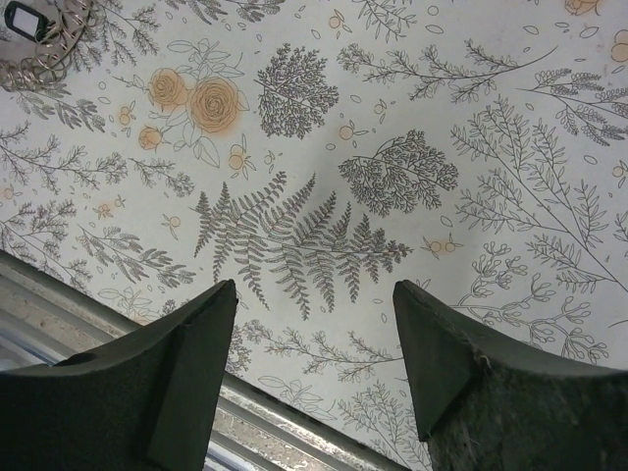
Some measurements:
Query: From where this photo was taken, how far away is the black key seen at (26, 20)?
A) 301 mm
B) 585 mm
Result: A
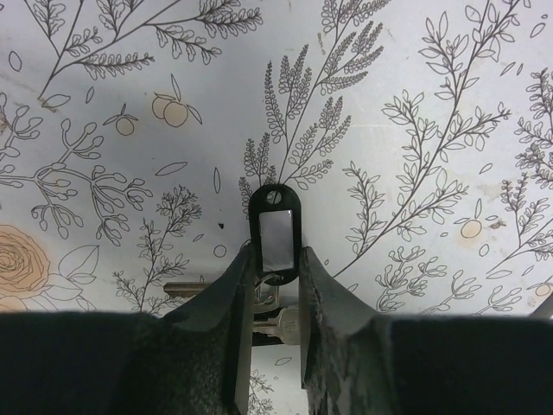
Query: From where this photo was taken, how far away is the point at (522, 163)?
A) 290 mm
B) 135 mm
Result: B
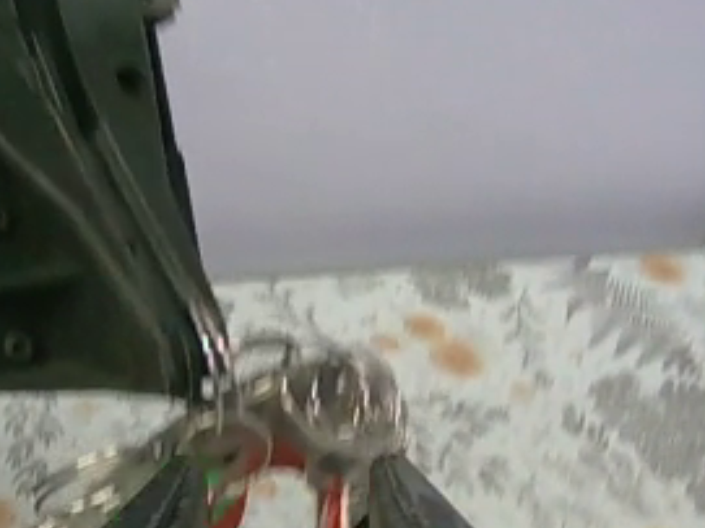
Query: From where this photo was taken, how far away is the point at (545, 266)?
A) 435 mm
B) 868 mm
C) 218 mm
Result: B
